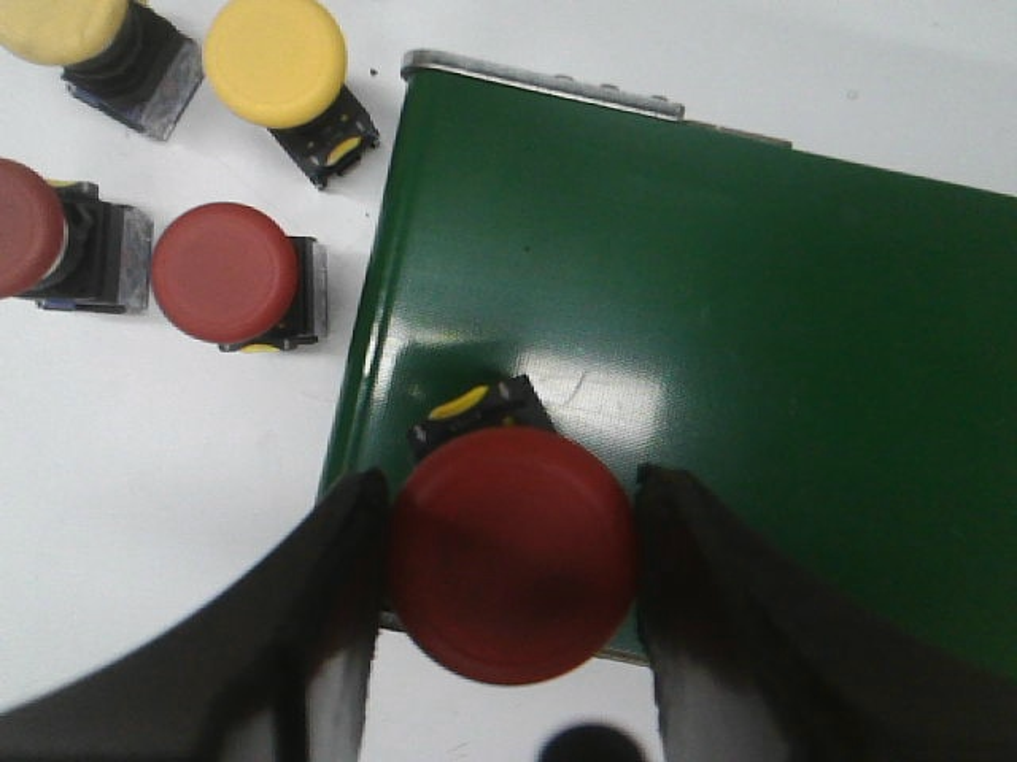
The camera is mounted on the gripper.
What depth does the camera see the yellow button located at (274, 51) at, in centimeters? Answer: Maybe 21.1 cm.
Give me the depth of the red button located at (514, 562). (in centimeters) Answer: Maybe 11.5 cm.
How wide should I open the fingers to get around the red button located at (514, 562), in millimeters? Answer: I'd put it at 37 mm.
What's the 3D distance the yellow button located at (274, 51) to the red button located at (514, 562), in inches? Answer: About 6.3 in apart.
